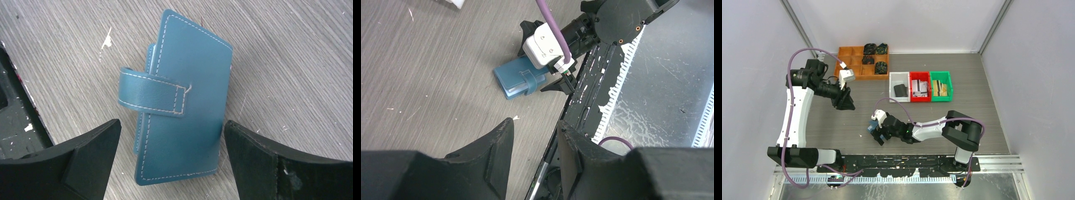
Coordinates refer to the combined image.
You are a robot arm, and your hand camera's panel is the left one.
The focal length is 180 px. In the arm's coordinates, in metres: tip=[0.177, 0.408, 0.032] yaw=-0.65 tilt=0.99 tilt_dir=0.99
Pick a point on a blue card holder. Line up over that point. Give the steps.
Blue card holder: at (191, 125)
Going straight down, the gripper lands at: (170, 124)
Gap right in the picture ≈ 0.017 m
Gap up in the picture ≈ -0.001 m
Picture right, in the arm's axes = (cos(yaw), sin(yaw)) = (cos(-0.65), sin(-0.65)) = (0.796, -0.605)
Picture up, in the arm's axes = (-sin(yaw), cos(yaw)) = (0.605, 0.796)
Move = gap right · picture right + gap up · picture up = 0.017 · (0.796, -0.605) + (-0.001) · (0.605, 0.796) = (0.013, -0.011) m
New position = tip + move = (0.177, 0.408) + (0.013, -0.011) = (0.190, 0.397) m
Distance to move = √(0.013² + (-0.011)²) = 0.017 m
Lined up already (within 0.02 m)? 0.017 < 0.02, so yes
